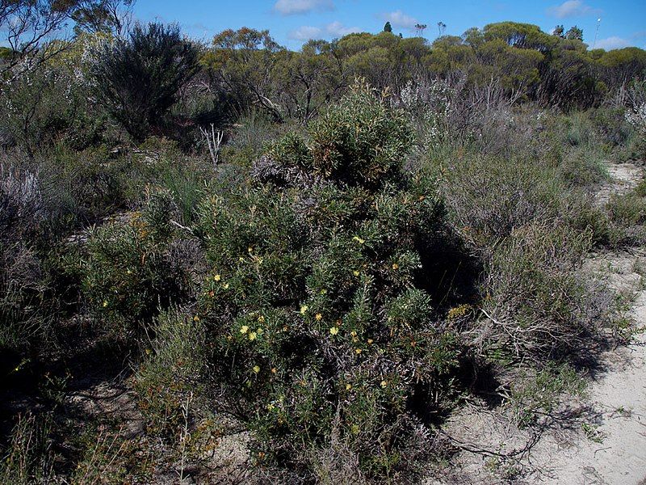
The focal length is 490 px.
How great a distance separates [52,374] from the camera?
387cm

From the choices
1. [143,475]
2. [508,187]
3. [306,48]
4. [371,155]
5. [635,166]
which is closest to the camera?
[143,475]

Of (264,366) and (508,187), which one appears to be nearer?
(264,366)

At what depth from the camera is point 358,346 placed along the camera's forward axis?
10.0 feet

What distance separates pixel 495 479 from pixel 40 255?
4185mm

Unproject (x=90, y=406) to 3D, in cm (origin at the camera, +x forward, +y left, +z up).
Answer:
(362, 173, -122)

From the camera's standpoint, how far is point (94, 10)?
1521cm

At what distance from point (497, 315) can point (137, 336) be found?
9.89 ft

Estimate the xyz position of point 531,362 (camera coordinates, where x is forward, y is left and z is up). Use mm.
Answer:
(4051, -1735, -997)

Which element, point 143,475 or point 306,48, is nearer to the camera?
point 143,475

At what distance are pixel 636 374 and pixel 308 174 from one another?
3.22 metres

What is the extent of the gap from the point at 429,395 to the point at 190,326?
1748 mm

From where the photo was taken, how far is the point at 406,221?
3508 millimetres

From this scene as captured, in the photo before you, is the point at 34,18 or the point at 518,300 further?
the point at 34,18

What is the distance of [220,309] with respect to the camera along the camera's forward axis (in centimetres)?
339

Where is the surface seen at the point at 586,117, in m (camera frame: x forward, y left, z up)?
(11.49, -6.22, 2.94)

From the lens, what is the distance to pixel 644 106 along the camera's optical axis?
31.8ft

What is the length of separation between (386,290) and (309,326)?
64cm

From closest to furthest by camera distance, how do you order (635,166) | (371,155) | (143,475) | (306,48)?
1. (143,475)
2. (371,155)
3. (635,166)
4. (306,48)

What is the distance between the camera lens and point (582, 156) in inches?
336

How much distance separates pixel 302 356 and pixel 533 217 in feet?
10.7

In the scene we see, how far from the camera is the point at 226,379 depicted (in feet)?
10.7

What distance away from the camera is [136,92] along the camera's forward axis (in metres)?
9.92
